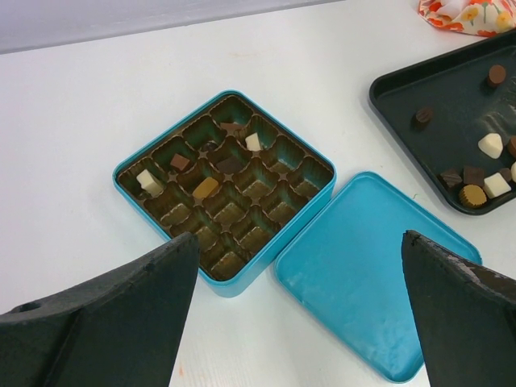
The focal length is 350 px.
Prompt: Two claims: the brown chocolate @ (472, 173) is to the left of the small brown square @ (181, 161), or the brown chocolate @ (472, 173) is to the right of the small brown square @ (181, 161), from the camera's view. Which direction appears in the true claim: left or right?
Response: right

Prompt: Which way, left or right, would the small brown square @ (181, 161) travel in the picture if someone kicked it straight at the brown chocolate @ (472, 173)?
Response: right

